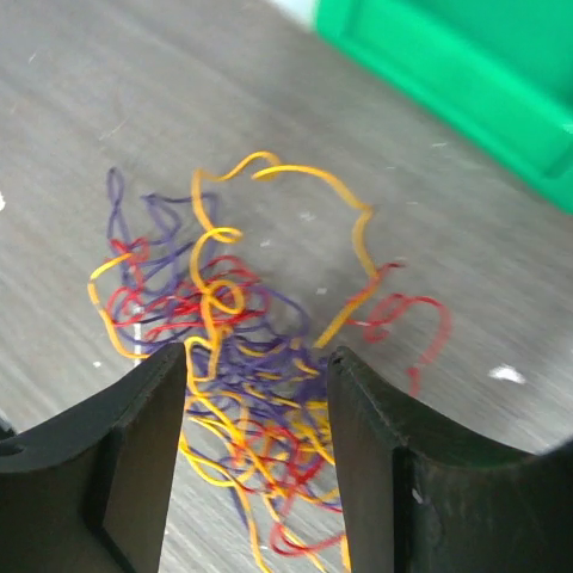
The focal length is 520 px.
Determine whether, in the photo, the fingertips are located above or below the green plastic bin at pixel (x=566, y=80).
below

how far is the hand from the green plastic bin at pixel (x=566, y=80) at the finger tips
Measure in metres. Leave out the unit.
0.160

